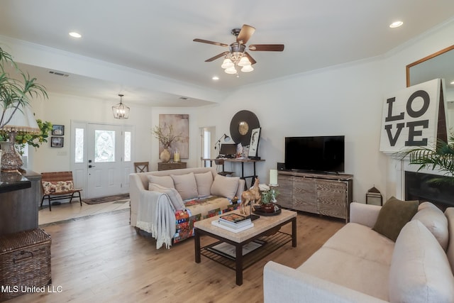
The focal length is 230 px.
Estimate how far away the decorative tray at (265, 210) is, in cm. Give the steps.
Endpoints: (253, 210), (281, 210)
Real size ≈ 35.4 cm
Size in the image = 281 - 253 = 28 px
Depth = focal length · real size / size in the image = 230 · 35.4 / 28 = 290.8 cm
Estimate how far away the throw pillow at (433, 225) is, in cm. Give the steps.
Endpoints: (420, 203), (446, 250)
Real size ≈ 37.0 cm
Size in the image = √((446 - 420)² + (250 - 203)²) = 54 px
Depth = focal length · real size / size in the image = 230 · 37.0 / 54 = 157.6 cm
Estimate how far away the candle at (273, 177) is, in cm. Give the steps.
Endpoints: (273, 169), (273, 186)
Real size ≈ 22.7 cm
Size in the image = 186 - 169 = 17 px
Depth = focal length · real size / size in the image = 230 · 22.7 / 17 = 307.1 cm
